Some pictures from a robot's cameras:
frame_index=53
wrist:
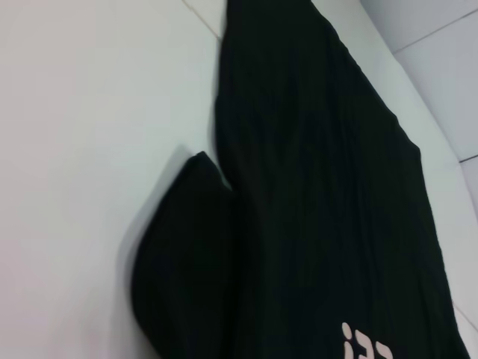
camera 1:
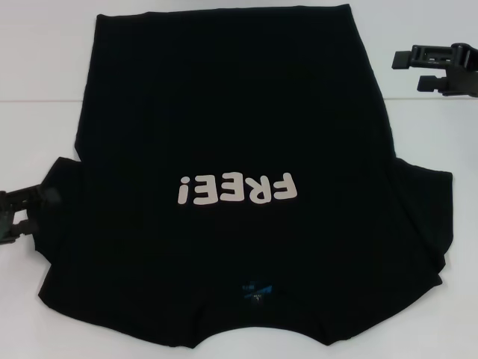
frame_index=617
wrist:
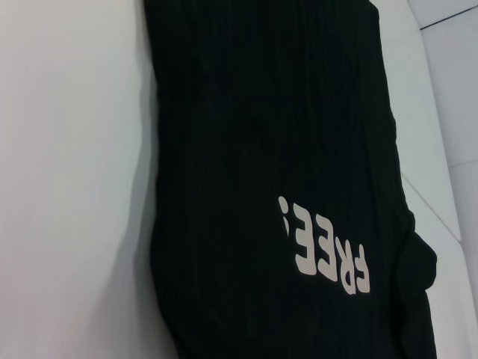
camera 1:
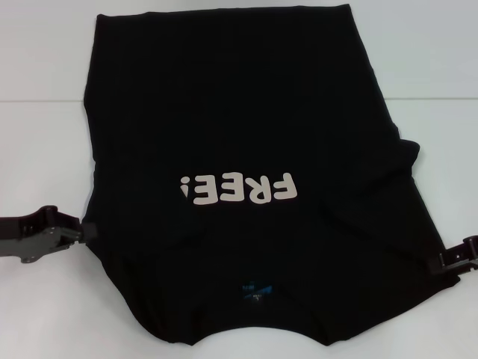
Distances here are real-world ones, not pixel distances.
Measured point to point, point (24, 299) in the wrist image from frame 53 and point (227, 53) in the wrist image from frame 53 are 27.0 cm apart.
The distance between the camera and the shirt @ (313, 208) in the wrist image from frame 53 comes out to 40.1 cm.
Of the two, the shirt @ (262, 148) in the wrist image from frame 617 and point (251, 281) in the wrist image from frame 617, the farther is the shirt @ (262, 148) in the wrist image from frame 617.
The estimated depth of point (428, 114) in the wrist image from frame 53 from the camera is 109.7 cm.
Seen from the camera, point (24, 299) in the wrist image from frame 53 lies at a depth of 17.5 cm.
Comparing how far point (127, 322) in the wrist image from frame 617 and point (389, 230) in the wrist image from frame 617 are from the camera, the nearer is point (127, 322) in the wrist image from frame 617.
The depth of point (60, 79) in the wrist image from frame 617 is 20.3 cm.
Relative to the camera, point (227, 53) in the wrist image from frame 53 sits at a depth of 38.4 cm.
